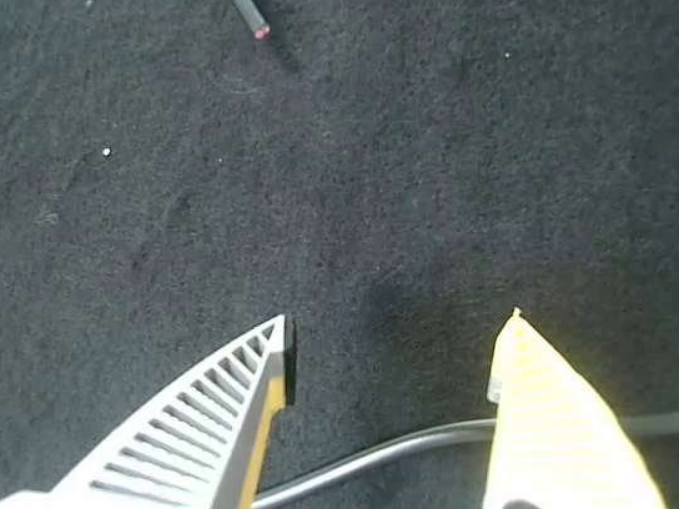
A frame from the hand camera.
Prompt: what is distance of the spot at 668,332 to the camera
Measure in inches.
Response: 5.0

Prompt: what is distance of the spot at 115,48 to the camera
Measure in inches.
Response: 6.4

Prompt: what is distance of the spot at 620,438 to the camera
Measure in inches.
Response: 3.5

Prompt: what is distance of the spot at 210,348 to the camera
Measure in inches.
Response: 6.1

